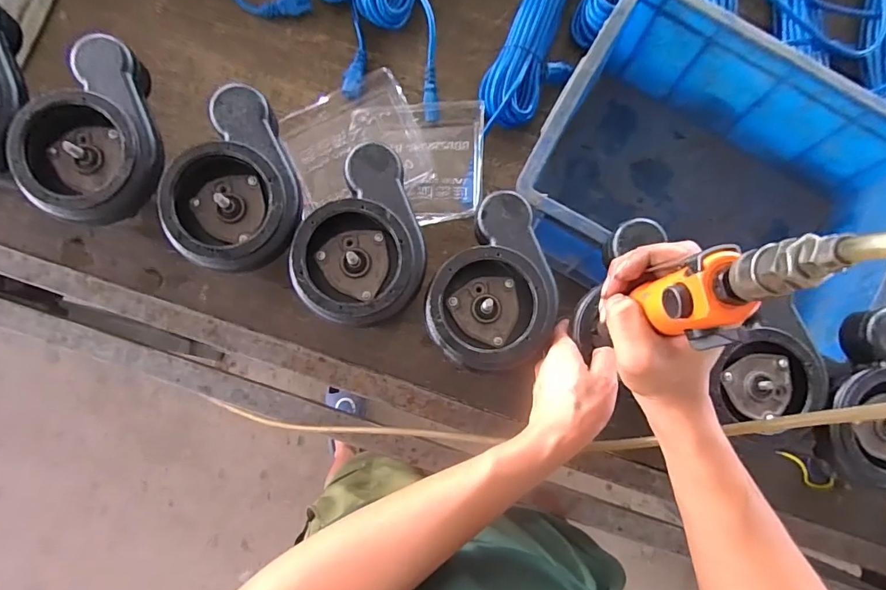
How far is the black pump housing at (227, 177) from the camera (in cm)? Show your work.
Edge pixels: (230, 83), (230, 273)
Physical span ≈ 17.9 cm
Span in the image = 273 - 83 = 190 px
Focal length ≈ 460 px
Depth = focal length · physical span / span in the image = 460 · 17.9 / 190 = 43.3 cm
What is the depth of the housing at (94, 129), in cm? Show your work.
Edge pixels: (91, 33), (91, 226)
Physical span ≈ 18.2 cm
Span in the image = 226 - 33 = 193 px
Depth = focal length · physical span / span in the image = 460 · 18.2 / 193 = 43.4 cm
